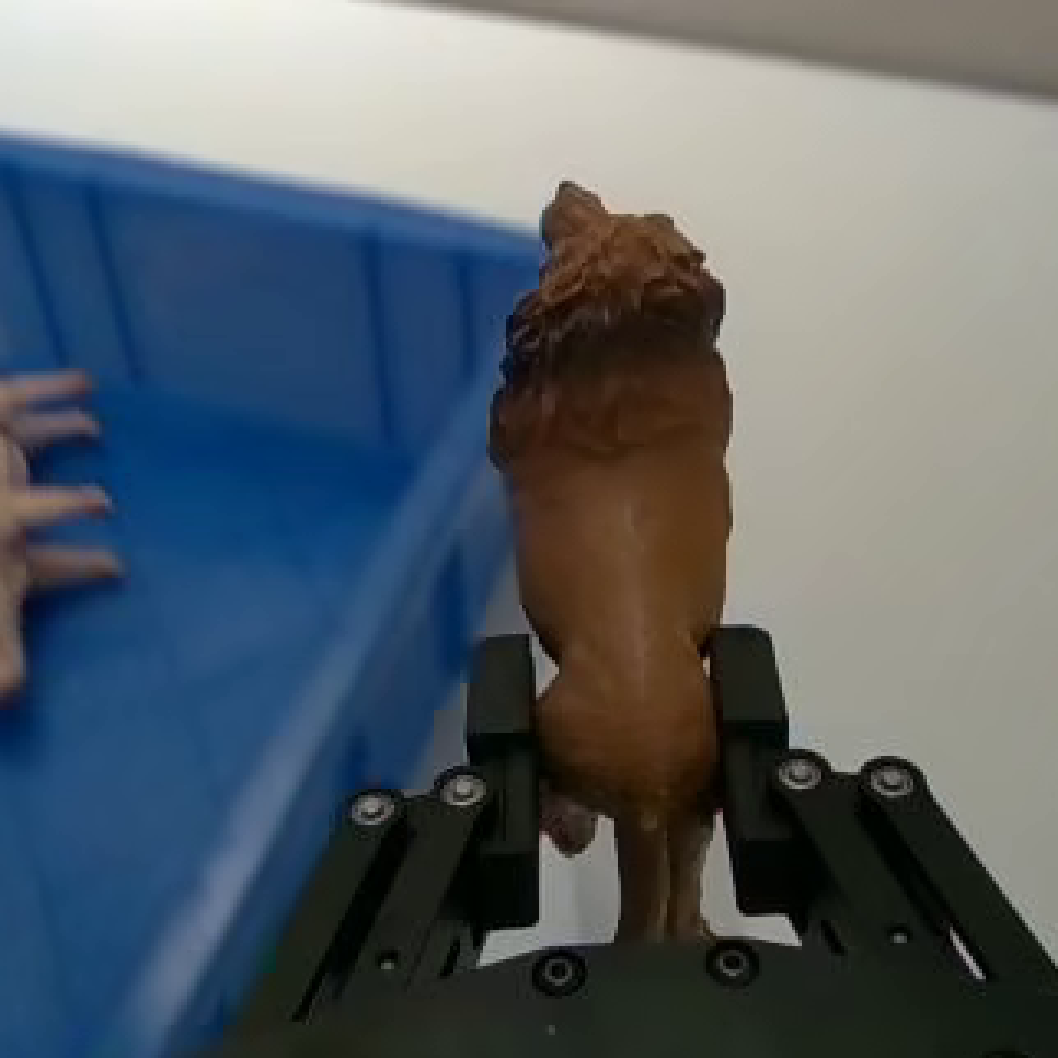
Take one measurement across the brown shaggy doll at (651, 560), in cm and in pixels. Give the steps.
Real size ≈ 2.8 cm
Opposite edges: (517, 560), (727, 560)
Size in the image = 727 - 517 = 210 px
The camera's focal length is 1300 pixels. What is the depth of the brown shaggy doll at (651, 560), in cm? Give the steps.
Depth = focal length × real size / size in the image = 1300 × 2.8 / 210 = 17.3 cm
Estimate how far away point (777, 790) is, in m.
0.144
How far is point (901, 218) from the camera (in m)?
0.442
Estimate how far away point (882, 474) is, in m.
0.348
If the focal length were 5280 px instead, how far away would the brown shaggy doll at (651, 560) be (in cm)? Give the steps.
Depth = focal length × real size / size in the image = 5280 × 2.8 / 210 = 70.4 cm
